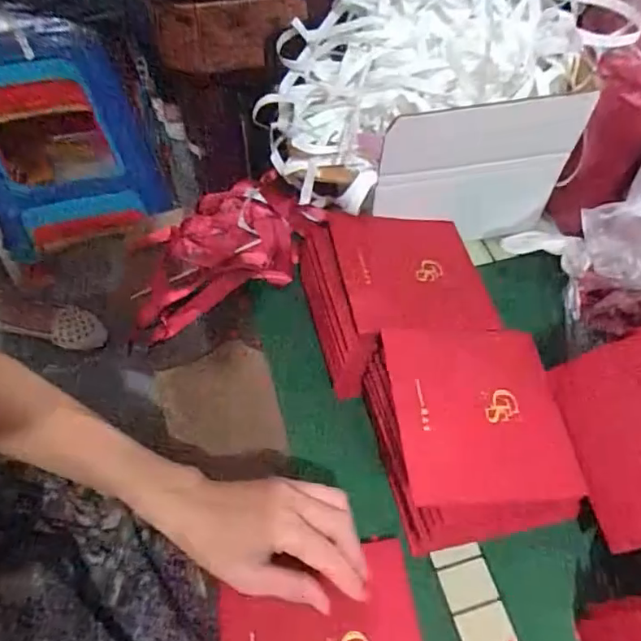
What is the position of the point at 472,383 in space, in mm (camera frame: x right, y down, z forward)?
(121, 49, 429)

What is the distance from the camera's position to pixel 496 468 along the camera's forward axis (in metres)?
0.395

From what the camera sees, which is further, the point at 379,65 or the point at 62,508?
the point at 62,508

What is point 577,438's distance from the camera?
0.416m

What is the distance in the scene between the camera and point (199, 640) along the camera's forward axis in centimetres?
48.1

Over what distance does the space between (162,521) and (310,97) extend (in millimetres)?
375

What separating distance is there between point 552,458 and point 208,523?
0.837ft

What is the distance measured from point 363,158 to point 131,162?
0.719 metres

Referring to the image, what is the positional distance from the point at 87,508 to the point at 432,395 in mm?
341

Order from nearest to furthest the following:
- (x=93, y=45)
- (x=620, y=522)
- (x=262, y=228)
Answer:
(x=620, y=522)
(x=262, y=228)
(x=93, y=45)

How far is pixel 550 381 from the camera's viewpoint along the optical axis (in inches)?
17.26

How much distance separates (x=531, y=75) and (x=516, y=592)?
42.0 centimetres

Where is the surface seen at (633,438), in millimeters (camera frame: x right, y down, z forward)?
(231, 87, 400)

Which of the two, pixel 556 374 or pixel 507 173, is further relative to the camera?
pixel 507 173

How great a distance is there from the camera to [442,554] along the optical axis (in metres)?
0.425

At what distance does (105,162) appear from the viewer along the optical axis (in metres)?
0.997

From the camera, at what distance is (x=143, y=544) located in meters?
0.517

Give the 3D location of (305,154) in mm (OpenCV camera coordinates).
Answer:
(-14, -148, 472)

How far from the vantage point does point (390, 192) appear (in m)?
0.506

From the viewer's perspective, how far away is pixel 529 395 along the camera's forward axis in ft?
1.419

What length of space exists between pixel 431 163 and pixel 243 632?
41.0 centimetres

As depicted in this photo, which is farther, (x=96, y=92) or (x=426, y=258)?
(x=96, y=92)

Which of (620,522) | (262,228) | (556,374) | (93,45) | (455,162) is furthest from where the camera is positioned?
(93,45)
